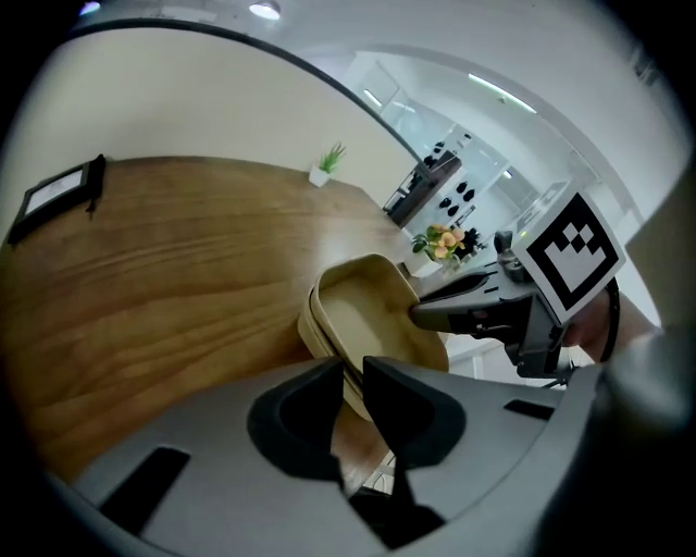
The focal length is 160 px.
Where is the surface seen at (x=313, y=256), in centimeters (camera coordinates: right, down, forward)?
(-5.8, -3.2, 25.2)

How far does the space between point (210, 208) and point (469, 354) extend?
67.6 cm

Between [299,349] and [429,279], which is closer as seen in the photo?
[299,349]

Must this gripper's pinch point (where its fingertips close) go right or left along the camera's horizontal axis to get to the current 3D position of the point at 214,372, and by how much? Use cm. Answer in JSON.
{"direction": "left", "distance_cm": 12.1}

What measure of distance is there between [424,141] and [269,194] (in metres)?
3.76

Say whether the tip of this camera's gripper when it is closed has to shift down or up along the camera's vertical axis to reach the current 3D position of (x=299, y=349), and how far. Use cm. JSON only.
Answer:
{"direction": "down", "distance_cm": 2.2}

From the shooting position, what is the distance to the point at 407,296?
0.603 ft

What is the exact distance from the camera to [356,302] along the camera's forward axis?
6.79 inches

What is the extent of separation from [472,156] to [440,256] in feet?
11.02

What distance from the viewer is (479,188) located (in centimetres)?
218.6

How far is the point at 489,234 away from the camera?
428.4 centimetres

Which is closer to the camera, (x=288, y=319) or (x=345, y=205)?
(x=288, y=319)

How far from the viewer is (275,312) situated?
0.17m

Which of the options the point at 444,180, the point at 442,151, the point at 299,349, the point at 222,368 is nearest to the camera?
the point at 222,368

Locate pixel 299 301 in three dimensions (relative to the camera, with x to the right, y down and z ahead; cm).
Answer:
(-6.1, 3.1, 19.1)

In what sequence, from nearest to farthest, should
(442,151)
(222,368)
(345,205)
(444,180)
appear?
1. (222,368)
2. (345,205)
3. (444,180)
4. (442,151)

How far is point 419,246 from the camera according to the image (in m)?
0.36

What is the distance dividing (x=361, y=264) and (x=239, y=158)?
0.41 m

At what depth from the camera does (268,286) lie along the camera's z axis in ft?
0.59

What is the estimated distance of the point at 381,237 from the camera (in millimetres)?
444

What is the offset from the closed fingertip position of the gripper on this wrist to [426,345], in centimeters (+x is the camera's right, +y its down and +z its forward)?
(7.5, 2.2, 5.3)

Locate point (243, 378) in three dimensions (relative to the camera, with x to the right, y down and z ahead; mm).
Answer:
(-92, 87, 112)

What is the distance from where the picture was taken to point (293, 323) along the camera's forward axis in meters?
0.17

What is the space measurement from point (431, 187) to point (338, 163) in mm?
1038

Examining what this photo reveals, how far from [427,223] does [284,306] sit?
3.37 meters

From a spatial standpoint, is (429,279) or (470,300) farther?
(429,279)

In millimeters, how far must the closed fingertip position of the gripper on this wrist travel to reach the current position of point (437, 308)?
86
